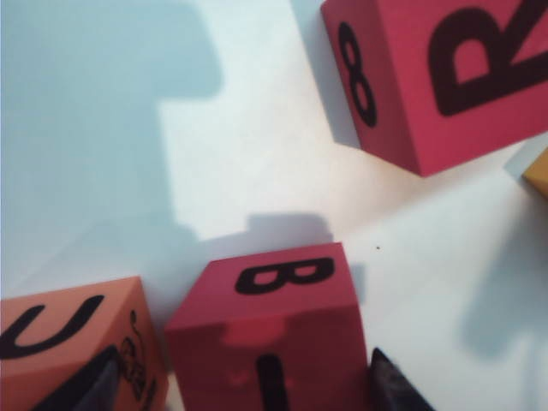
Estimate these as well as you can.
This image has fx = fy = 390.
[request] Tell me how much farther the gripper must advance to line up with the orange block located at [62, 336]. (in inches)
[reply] 0.6
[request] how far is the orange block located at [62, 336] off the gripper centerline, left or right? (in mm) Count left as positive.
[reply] +55
